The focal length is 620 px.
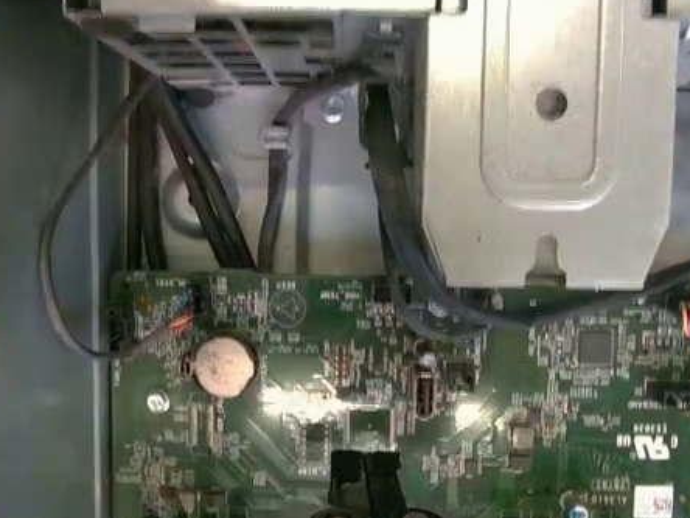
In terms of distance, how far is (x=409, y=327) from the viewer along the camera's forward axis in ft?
0.669

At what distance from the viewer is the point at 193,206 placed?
0.212m

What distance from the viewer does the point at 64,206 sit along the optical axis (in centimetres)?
16.8

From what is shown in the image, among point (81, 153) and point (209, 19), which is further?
point (81, 153)

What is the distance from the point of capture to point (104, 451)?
8.31 inches

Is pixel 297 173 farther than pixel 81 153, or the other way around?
pixel 297 173

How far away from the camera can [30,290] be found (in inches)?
6.25

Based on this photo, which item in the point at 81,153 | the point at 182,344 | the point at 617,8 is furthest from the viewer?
the point at 182,344

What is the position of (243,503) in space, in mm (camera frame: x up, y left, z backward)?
(-84, 35, -213)

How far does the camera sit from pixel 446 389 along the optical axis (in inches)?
8.22

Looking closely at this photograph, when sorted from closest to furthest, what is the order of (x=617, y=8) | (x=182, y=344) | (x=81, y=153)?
1. (x=617, y=8)
2. (x=81, y=153)
3. (x=182, y=344)

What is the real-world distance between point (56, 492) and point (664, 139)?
18.2cm

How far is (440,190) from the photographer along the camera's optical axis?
0.395 feet

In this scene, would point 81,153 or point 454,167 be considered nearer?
point 454,167

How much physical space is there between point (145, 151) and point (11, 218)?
0.237ft

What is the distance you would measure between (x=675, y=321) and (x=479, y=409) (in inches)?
2.79

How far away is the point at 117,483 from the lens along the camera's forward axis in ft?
0.698

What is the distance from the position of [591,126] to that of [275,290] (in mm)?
117

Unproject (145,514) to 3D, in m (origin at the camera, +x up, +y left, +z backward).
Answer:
(-0.088, 0.069, -0.213)

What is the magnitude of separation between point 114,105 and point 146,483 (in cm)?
12.8

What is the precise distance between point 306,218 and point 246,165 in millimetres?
29

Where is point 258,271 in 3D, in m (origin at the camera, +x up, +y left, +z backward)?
(-0.004, 0.030, -0.214)

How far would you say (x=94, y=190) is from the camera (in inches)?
7.64
